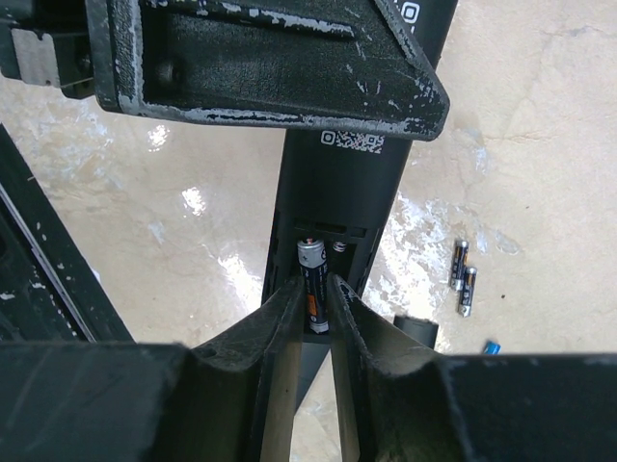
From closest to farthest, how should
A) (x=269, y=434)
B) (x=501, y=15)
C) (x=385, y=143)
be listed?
1. (x=269, y=434)
2. (x=385, y=143)
3. (x=501, y=15)

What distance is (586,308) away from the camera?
0.331m

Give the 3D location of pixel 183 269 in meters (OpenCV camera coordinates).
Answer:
(-0.116, 0.029, 0.332)

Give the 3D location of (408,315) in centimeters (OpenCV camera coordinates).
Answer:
(8.1, 6.9, 33.3)

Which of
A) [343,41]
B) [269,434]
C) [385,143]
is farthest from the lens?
[385,143]

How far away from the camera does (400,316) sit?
0.332m

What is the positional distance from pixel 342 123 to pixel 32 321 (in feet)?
1.189

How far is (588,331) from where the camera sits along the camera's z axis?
33.3cm

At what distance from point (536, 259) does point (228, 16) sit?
0.332 m

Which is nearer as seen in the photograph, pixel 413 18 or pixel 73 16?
pixel 73 16

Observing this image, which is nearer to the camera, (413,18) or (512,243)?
(413,18)

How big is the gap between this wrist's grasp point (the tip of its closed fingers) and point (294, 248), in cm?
2.3

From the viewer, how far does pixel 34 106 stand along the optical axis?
324 millimetres

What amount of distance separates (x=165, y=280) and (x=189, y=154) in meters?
0.112

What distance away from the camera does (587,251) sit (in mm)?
329

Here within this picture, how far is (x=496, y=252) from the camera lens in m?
0.329

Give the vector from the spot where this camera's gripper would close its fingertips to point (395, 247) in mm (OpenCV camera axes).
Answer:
(70, -8, 180)

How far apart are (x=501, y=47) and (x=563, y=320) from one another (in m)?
0.244

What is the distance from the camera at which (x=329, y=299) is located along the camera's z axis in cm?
13.3

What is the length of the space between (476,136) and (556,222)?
103 millimetres

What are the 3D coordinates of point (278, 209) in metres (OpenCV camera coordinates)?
(-0.013, -0.009, 0.126)

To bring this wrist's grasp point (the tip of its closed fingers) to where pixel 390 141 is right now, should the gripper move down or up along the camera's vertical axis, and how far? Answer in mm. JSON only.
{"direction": "up", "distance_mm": 46}

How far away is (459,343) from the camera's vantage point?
33.4 centimetres

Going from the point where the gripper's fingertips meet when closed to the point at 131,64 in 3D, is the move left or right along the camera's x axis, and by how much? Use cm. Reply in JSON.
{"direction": "left", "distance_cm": 3.7}

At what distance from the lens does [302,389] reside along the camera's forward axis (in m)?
0.327

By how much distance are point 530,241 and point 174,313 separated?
31.9cm

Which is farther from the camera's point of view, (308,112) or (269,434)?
(308,112)
